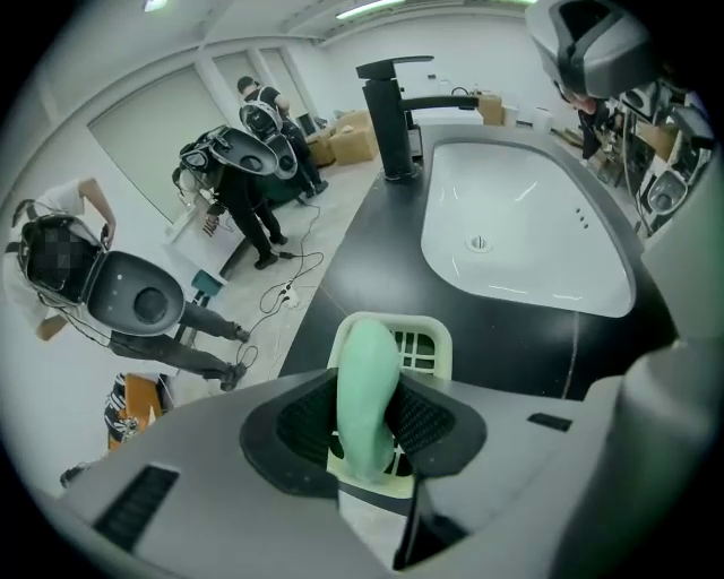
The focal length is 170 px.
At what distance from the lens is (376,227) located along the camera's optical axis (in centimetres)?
21.4

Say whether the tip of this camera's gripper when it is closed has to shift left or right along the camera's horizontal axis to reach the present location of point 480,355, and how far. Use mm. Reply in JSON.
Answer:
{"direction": "right", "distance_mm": 85}

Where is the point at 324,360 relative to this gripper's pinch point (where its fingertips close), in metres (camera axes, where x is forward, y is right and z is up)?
(0.036, -0.040, -0.012)

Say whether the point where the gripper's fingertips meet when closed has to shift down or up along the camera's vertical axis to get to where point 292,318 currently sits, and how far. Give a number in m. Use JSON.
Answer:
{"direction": "down", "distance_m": 0.165}

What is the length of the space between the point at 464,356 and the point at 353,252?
0.516 ft

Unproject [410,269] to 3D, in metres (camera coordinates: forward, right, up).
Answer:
(0.169, 0.051, 0.018)

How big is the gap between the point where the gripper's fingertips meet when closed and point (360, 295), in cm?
7.6

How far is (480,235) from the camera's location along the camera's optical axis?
0.330 m

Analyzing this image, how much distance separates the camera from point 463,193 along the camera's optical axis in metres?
0.353

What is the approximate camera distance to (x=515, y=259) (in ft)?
0.935

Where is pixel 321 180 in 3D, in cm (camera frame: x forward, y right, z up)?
(228.8, -56.4, 161.7)

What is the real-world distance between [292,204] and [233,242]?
37.59 inches

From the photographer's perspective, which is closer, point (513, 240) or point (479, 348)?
point (479, 348)

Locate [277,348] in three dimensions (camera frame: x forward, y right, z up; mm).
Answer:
(1073, -561, -421)

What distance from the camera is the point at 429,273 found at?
161 millimetres

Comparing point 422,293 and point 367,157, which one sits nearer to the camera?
point 422,293

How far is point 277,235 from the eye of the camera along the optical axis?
161.8cm

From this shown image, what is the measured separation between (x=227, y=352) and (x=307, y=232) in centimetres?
134.6

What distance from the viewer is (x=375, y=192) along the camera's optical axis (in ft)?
0.851

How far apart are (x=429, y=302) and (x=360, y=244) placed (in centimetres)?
10.9

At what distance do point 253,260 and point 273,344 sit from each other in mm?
1102

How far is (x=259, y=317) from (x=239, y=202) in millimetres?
915

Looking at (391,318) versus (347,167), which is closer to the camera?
(391,318)

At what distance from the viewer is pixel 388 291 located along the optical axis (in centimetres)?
16.4

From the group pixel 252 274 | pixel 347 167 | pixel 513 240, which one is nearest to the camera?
pixel 513 240

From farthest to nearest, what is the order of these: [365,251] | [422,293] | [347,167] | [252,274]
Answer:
1. [347,167]
2. [252,274]
3. [365,251]
4. [422,293]

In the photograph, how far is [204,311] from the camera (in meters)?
0.885
